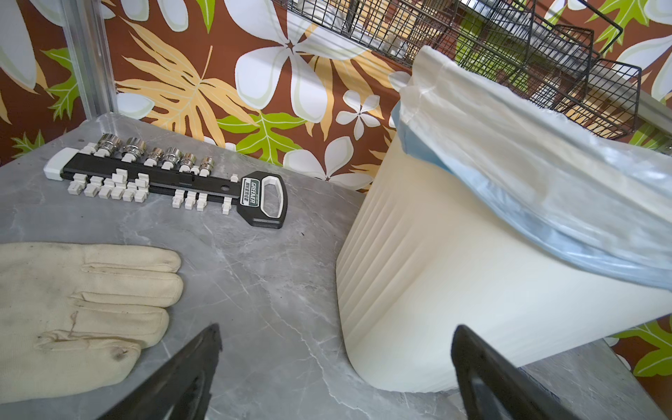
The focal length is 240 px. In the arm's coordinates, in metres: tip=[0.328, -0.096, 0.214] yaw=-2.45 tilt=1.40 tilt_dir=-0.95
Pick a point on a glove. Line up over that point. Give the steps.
Glove: at (85, 298)
Going straight down, the gripper lands: below the picture
Error right in the picture ≈ -0.182 m
Error up in the picture ≈ 0.091 m
Picture right, in the arm's axes = (cos(yaw), sin(yaw)) = (cos(-2.45), sin(-2.45)) = (-0.770, -0.638)
Picture up, in the arm's axes = (-sin(yaw), cos(yaw)) = (0.638, -0.770)
Move = error right × picture right + error up × picture up = -0.182 × (-0.770, -0.638) + 0.091 × (0.638, -0.770) = (0.198, 0.046) m
Target = tip + move = (0.328, -0.096) + (0.198, 0.046) = (0.526, -0.050) m
Length of the move = √(0.198² + 0.046²) = 0.203 m
Lined up before moving (within 0.02 m)? 0.203 ≥ 0.02, so no
